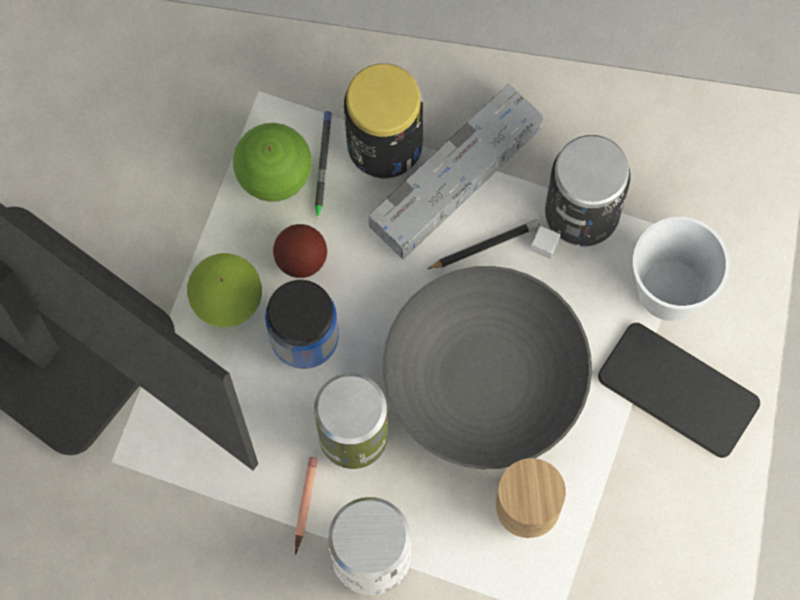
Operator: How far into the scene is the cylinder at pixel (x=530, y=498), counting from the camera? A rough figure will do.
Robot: 7 feet
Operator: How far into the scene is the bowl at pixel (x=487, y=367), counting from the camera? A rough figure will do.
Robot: 7 feet
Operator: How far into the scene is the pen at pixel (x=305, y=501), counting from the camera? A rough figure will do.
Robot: 7 feet
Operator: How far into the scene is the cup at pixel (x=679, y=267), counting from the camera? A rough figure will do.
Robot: 7 feet
